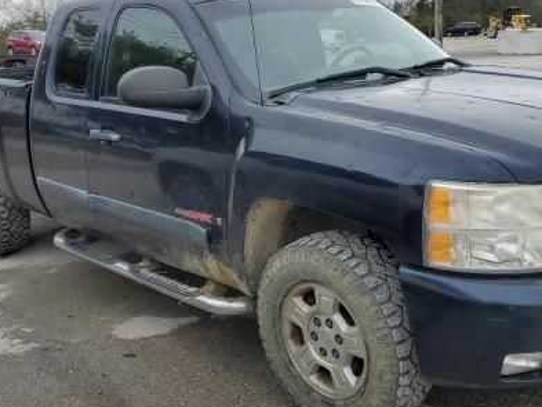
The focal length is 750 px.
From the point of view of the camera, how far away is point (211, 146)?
11.2ft

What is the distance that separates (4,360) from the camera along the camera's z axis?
4.08m

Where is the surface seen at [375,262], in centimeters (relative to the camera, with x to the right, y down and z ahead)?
(40, 23, 284)

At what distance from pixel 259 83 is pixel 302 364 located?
50.1 inches

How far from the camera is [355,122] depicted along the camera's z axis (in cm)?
291

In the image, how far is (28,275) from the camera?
18.0 feet

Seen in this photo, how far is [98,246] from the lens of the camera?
4893 millimetres

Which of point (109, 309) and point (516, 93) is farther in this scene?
point (109, 309)

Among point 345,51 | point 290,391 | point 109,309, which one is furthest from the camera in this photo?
point 109,309

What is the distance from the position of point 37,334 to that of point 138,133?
4.64 feet

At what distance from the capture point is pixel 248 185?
3.22 metres

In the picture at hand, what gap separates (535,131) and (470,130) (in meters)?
0.24

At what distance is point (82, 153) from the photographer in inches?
171

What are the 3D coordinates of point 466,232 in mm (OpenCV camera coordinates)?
(673, 99, 2538)

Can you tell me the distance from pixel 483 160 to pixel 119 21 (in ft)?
8.11

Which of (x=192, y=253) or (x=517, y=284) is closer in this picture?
(x=517, y=284)

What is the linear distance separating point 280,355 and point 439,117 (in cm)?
123

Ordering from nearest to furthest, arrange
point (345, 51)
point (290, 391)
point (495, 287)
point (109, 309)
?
point (495, 287), point (290, 391), point (345, 51), point (109, 309)

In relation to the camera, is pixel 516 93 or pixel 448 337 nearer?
pixel 448 337

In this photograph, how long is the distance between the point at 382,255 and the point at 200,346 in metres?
1.55

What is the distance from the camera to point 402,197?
104 inches

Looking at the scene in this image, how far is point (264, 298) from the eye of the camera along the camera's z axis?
3.24 m

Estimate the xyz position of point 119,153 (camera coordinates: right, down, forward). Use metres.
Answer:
(-0.80, -0.26, 4.02)
